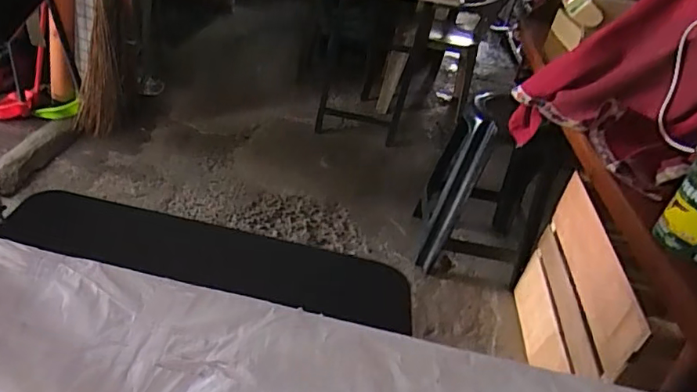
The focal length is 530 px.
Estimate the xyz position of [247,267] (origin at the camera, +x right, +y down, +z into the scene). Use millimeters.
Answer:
(-161, 112, 825)

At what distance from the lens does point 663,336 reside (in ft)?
3.956

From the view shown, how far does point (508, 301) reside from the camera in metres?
1.913

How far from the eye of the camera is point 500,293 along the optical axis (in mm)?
1934

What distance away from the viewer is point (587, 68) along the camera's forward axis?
1.398 metres

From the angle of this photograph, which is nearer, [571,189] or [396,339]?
[396,339]

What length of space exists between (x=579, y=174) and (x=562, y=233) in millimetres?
191

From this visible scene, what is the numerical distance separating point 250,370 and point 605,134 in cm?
98.0

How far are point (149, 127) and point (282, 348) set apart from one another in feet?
6.640

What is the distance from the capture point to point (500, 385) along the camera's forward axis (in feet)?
2.053

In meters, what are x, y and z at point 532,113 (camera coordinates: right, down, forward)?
(0.491, -0.233, 1.542)

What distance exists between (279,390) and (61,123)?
212.0cm

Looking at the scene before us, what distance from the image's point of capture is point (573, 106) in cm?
141.5

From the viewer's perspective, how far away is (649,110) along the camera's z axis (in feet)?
4.138

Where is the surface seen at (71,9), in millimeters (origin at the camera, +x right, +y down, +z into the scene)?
(-1152, -776, 2000)

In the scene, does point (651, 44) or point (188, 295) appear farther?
point (651, 44)

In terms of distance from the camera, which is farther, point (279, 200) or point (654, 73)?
point (279, 200)

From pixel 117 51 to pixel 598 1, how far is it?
1898 mm

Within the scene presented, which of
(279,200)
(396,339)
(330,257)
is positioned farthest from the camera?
(279,200)

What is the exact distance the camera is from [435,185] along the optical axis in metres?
2.106

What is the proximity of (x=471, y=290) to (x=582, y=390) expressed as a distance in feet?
4.253

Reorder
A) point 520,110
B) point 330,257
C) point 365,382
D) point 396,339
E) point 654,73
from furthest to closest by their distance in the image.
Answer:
point 520,110, point 654,73, point 330,257, point 396,339, point 365,382

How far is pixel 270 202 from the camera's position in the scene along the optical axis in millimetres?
2119
